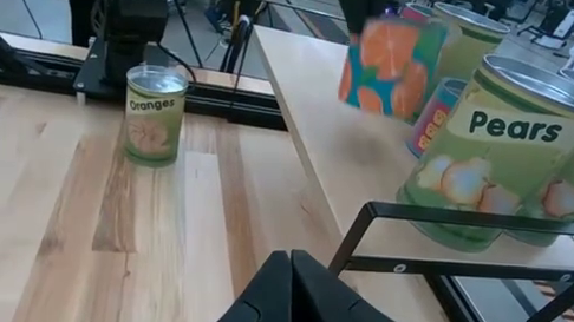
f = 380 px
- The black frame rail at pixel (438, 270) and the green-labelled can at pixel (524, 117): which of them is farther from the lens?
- the black frame rail
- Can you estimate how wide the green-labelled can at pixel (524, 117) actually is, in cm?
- approx. 6.0 centimetres
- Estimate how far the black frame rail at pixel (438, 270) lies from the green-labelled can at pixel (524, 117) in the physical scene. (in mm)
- approx. 95 millimetres
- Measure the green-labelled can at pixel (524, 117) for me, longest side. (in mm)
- approx. 92 millimetres
